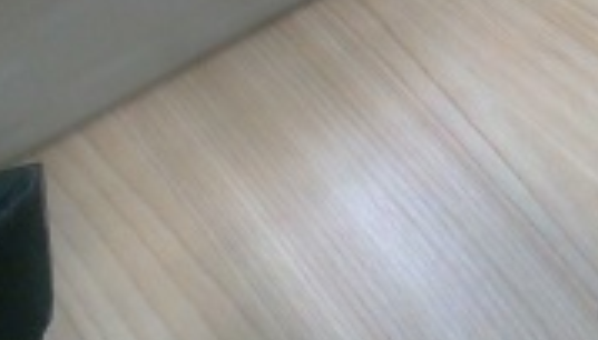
Operator: Which of the two, point <198, 108> or point <208, 295>, is further from the camera?
1) point <208, 295> 2) point <198, 108>
Robot: 2) point <198, 108>
Operator: How far does point <252, 148> lie from the point of view of this shot?
1) 27.5 inches 2) 12.5 inches 3) 18.5 inches 4) 8.4 inches
Robot: 4) 8.4 inches
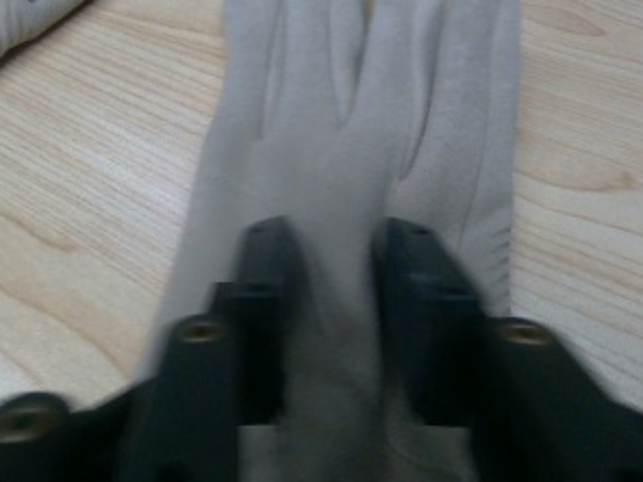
Operator: Which of the two, point <1, 372> or point <535, 179>, is further from the camera?
1) point <1, 372> 2) point <535, 179>
Robot: 2) point <535, 179>
Operator: How far does point <183, 294> lie from the point of view of this shot?
1) 10.1 inches 2) 2.6 inches 3) 6.4 inches 4) 4.1 inches
Robot: 4) 4.1 inches
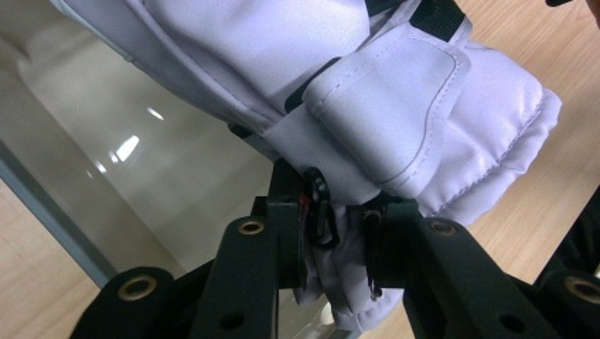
Operator: Which of the two, point <459, 188> or point <218, 239>, is further from the camera?
1) point <459, 188> 2) point <218, 239>
Robot: 2) point <218, 239>
Operator: How far does point <518, 232> lie from the point of view of this shot?
1) 6.8 inches 2) 4.4 inches 3) 2.9 inches 4) 10.4 inches
Robot: 4) 10.4 inches
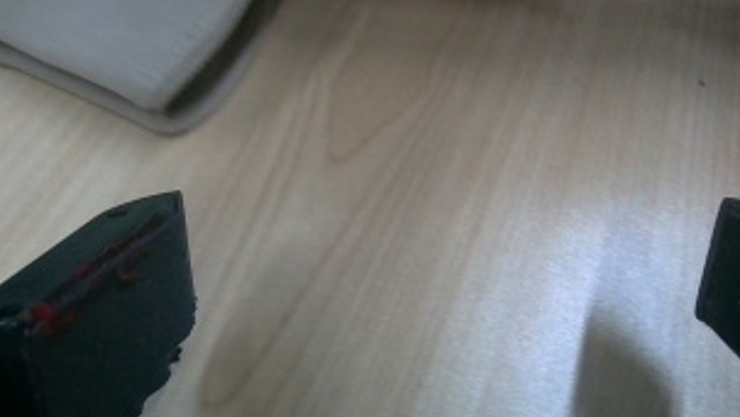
Operator: Which of the two, point <736, 318> or point <340, 406>, is further from the camera?
1) point <736, 318> 2) point <340, 406>
Robot: 2) point <340, 406>
Operator: How far does point <94, 352> lie from the point of view of this shot?
1) 2.5 inches 2) 1.2 inches 3) 1.7 inches
Robot: 1) 2.5 inches
